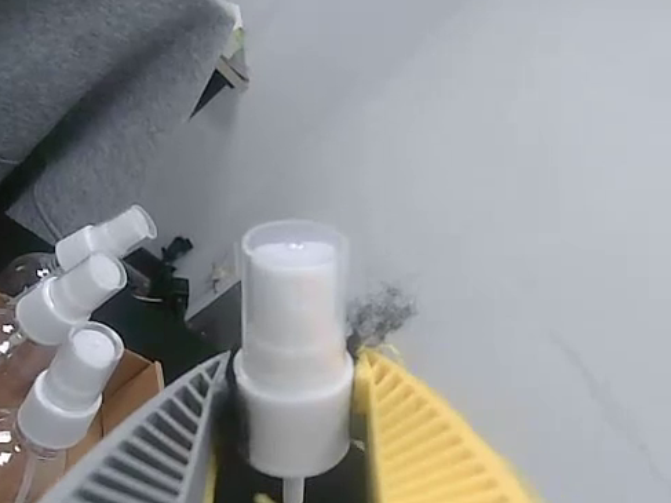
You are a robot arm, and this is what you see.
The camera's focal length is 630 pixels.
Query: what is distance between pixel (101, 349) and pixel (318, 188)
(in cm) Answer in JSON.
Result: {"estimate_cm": 129.8}
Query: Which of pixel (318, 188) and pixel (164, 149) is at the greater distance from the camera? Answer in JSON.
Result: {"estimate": "pixel (318, 188)"}
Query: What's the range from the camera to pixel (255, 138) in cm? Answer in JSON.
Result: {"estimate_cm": 176.8}
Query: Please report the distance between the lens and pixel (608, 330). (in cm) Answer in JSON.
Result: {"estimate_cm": 84.5}
